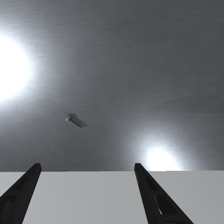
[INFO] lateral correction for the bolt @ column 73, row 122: left
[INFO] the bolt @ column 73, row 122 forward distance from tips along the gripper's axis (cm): 10.2
